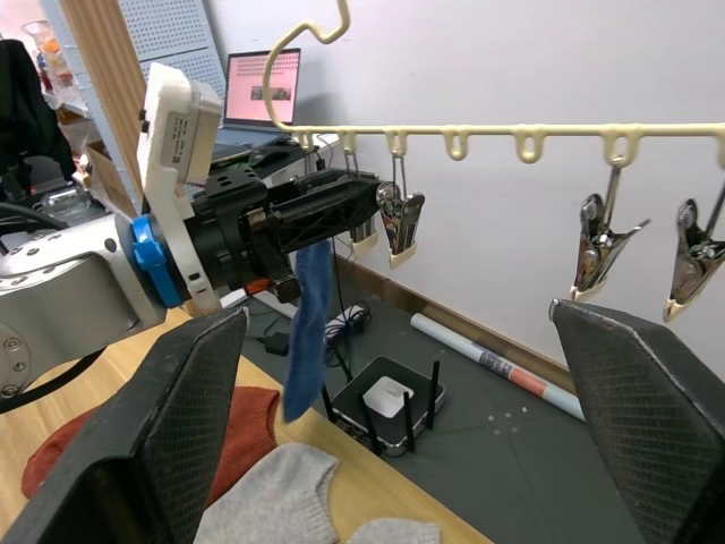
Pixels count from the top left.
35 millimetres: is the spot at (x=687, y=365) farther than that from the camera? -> yes
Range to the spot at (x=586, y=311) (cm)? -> 9.5 centimetres
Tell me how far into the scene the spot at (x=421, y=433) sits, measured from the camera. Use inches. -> 43.5 inches
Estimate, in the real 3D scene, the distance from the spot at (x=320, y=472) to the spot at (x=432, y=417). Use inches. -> 30.2 inches
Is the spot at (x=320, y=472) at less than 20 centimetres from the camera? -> no
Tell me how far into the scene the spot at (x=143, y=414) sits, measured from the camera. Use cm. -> 6.2 centimetres
